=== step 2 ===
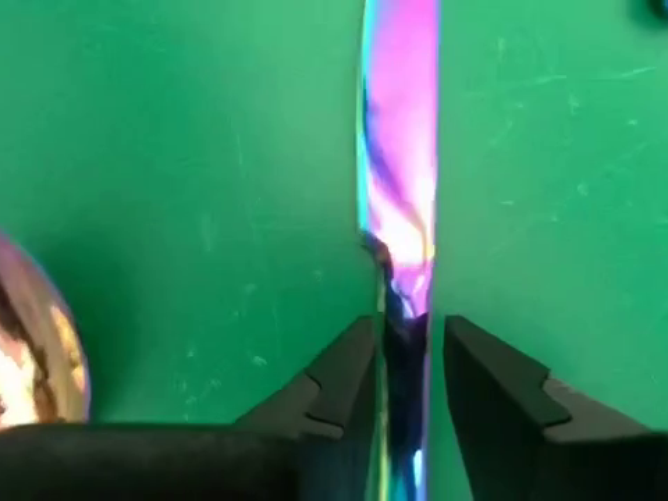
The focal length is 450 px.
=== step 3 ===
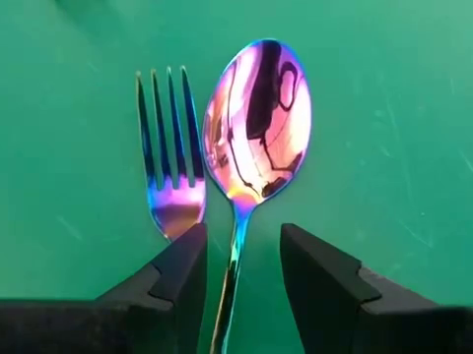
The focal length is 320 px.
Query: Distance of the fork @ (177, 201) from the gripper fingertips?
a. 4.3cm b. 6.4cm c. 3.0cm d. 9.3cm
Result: c
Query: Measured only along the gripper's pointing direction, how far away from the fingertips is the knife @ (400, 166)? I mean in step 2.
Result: 1.4cm
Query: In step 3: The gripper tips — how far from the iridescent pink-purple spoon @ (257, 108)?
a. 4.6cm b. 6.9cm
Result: a
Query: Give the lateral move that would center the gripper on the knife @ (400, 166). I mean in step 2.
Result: 0.3cm to the left
